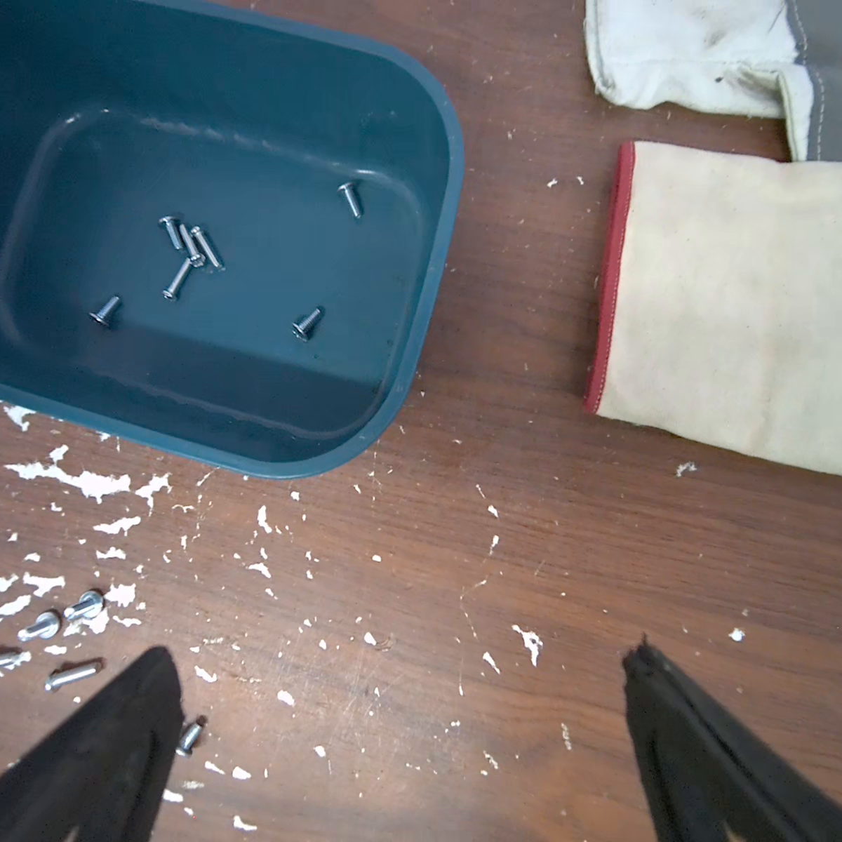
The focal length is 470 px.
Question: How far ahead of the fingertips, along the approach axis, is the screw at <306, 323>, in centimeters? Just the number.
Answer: 16.9

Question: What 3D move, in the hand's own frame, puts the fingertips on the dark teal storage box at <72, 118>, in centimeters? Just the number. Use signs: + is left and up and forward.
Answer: [18.1, 10.6, 23.5]

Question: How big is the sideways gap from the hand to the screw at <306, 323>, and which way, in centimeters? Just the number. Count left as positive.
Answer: 4.7

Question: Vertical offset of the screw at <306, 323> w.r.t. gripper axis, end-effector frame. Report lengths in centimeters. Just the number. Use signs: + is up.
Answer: 1.8

